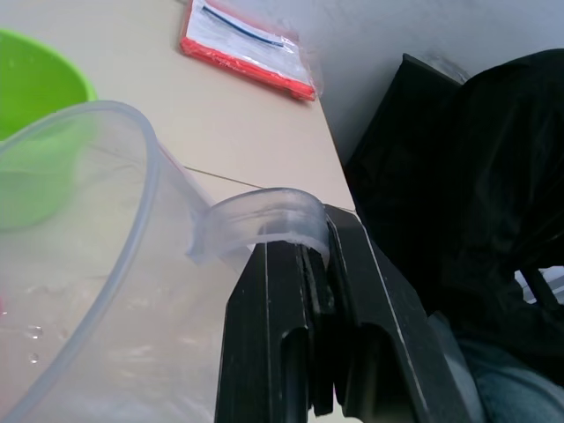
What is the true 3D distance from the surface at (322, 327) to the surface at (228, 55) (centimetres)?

54.7 centimetres

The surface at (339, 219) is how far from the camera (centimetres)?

7.9 centimetres

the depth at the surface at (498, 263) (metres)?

0.629 metres

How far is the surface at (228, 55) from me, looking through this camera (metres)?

0.535 metres

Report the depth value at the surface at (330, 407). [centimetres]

6.4 centimetres

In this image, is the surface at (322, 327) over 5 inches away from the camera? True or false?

False

